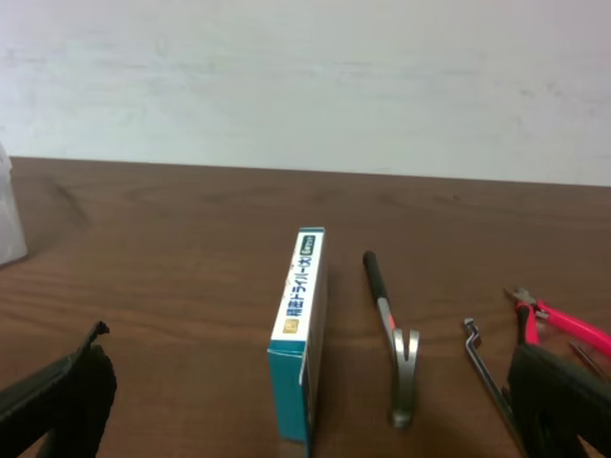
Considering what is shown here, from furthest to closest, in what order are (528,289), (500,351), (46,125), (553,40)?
1. (46,125)
2. (553,40)
3. (528,289)
4. (500,351)

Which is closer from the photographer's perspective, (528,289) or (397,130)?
(528,289)

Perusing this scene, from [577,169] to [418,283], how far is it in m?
0.381

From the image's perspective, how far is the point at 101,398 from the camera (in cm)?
9.1

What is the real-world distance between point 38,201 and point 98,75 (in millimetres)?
187

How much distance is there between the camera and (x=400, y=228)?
1.603 ft

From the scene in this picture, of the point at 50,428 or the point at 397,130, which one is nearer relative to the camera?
the point at 50,428

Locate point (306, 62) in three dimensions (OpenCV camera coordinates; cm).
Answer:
(0.1, -21.7, 53.7)

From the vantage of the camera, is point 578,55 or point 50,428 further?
point 578,55

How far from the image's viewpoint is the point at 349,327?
346 mm

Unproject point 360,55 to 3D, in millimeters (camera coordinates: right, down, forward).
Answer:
(71, -224, 530)

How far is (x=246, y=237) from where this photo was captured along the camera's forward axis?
0.460 metres

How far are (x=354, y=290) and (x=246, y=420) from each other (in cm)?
16.0

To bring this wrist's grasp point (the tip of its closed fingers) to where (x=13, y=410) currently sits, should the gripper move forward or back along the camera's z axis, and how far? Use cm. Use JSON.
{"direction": "back", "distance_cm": 3.0}

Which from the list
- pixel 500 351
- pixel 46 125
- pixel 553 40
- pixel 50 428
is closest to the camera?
pixel 50 428

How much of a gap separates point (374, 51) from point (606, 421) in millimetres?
530

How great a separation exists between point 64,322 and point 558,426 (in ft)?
1.173

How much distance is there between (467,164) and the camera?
60.5 centimetres

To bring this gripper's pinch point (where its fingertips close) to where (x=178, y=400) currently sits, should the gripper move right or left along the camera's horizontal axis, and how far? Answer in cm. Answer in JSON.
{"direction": "left", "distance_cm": 8.6}

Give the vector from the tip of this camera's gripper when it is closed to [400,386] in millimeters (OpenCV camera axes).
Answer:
(62, 68, 175)

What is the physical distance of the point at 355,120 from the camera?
0.576m

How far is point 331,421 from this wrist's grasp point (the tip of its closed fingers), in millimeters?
199

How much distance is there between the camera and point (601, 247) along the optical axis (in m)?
0.469

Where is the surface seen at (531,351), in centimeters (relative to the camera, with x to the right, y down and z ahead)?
(5.0, 2.7, 9.0)

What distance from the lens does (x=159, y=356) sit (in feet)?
1.018

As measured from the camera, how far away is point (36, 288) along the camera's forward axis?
371 millimetres

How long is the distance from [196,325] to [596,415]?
1.014 ft
